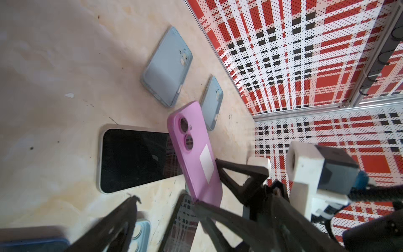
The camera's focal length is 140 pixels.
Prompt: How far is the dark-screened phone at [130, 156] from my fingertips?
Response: 132 mm.

